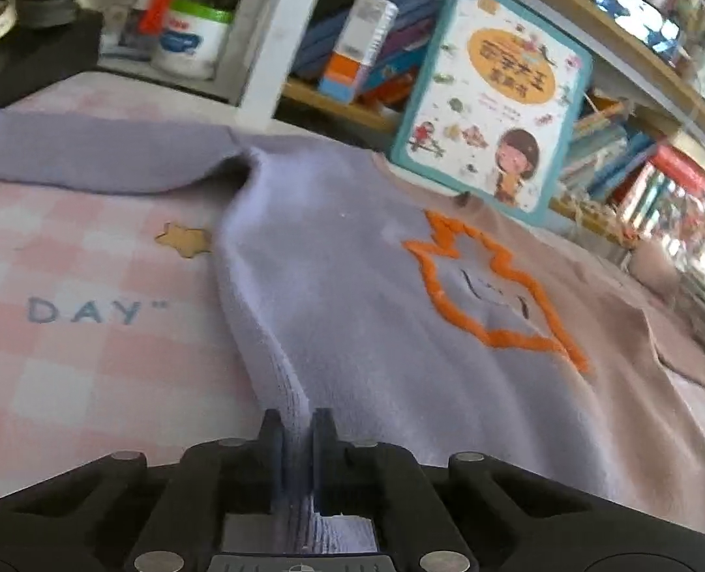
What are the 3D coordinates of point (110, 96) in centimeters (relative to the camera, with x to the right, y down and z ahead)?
(-23.4, -19.1, 41.3)

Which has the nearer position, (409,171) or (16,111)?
(16,111)

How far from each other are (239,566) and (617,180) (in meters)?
0.898

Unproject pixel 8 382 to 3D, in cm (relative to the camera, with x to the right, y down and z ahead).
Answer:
(-11.7, 3.2, 13.4)

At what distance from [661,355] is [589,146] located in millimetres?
411

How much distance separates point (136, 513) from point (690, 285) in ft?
2.689

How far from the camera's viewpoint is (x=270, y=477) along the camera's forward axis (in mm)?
91

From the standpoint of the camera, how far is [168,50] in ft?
1.776

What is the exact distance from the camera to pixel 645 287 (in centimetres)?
71.6

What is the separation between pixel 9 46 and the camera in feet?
1.030

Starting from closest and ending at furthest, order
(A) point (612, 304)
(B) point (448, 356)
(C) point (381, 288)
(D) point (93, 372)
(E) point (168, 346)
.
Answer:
(D) point (93, 372) < (E) point (168, 346) < (B) point (448, 356) < (C) point (381, 288) < (A) point (612, 304)

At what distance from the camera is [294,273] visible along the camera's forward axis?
0.832 ft

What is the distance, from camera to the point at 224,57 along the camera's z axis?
22.35 inches

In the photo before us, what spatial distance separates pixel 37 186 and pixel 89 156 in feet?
0.162

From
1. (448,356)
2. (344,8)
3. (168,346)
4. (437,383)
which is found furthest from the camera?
(344,8)

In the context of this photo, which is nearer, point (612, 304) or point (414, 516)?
point (414, 516)

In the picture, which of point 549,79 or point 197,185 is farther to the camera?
point 549,79

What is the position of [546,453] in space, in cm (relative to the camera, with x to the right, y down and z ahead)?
(9.0, 7.5, 20.0)

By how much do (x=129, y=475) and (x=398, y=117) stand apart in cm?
59.2

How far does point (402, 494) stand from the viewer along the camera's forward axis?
80mm

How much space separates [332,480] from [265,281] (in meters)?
0.153

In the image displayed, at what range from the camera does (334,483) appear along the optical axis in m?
0.092

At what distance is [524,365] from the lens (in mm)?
264
